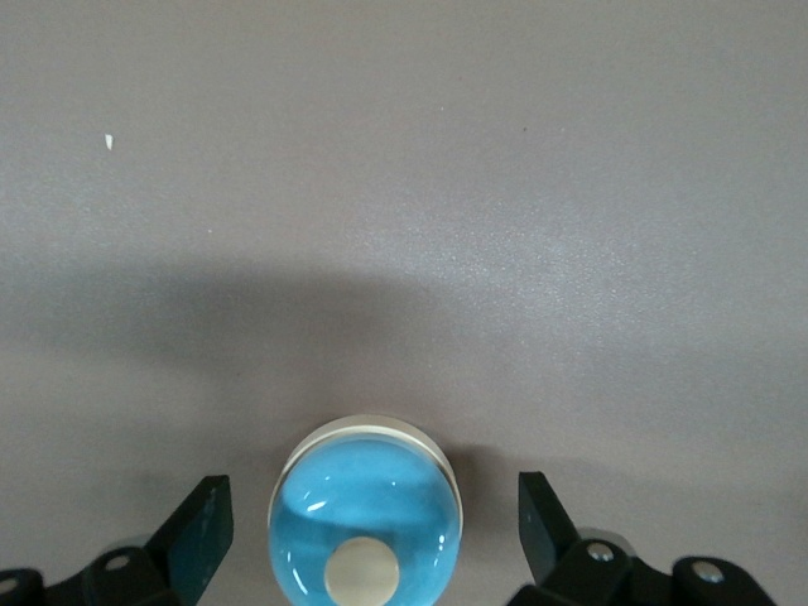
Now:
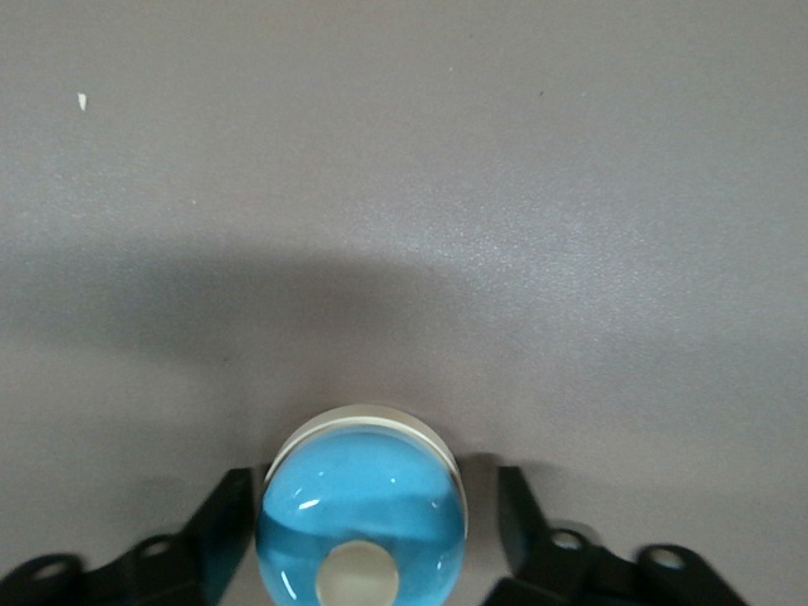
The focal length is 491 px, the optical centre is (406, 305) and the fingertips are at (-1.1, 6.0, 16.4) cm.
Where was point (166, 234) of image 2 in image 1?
[184, 260]
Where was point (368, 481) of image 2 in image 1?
[371, 484]
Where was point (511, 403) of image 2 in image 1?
[502, 412]
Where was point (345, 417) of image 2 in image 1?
[349, 426]
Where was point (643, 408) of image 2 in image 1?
[623, 415]
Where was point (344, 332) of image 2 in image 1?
[347, 348]
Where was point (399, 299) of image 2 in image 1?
[397, 318]
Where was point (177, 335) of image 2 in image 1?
[194, 352]
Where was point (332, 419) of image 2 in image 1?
[338, 428]
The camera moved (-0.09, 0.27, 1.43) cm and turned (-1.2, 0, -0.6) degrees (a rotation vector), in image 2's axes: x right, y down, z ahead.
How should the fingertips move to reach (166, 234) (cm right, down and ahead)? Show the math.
Same point in image 1: (184, 260)
Lens distortion: small
Without the rotation = (184, 260) rotated by (1.2, 0, 0.6) degrees = (184, 247)
Shift in x = 184 - 166 = 18 px
Pixels from centre = 184 - 406 = -222 px
Depth = (focal length × move right - pixels from centre × move ahead) / shift = (491 × (-0.09) - (-222) × 1.43) / 18 = (-44.19 - (-317.46)) / 18 = 273.27 / 18 = 15.2 cm
Right of the camera = (x - centre x) × depth / focal length = (166 - 406) × 15.2 / 491 = -7.4 cm
Down from the camera = (y - centre y) × depth / focal length = (234 - 305) × 15.2 / 491 = -2.2 cm
From the fingertips = (right, down, depth) - fingertips = (-7.4, -2.2, 15.2) - (-1.1, 6.0, 16.4) = (-6.3, -8.2, -1.2) cm
Between the fingers? no
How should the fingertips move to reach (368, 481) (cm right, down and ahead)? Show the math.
Same point in image 1: (371, 484)
Lens distortion: small, but the point shifts too little to triangulate reliably
Estimated depth ≈ 12.5 cm
Right of the camera = (x - centre x) × depth / focal length = (368 - 406) × 12.5 / 491 = -1.0 cm
Down from the camera = (y - centre y) × depth / focal length = (481 - 305) × 12.5 / 491 = 4.5 cm
From the fingertips = (right, down, depth) - fingertips = (-1.0, 4.5, 12.5) - (-1.1, 6.0, 16.4) = (0.1, -1.5, -3.9) cm
Between the fingers? no
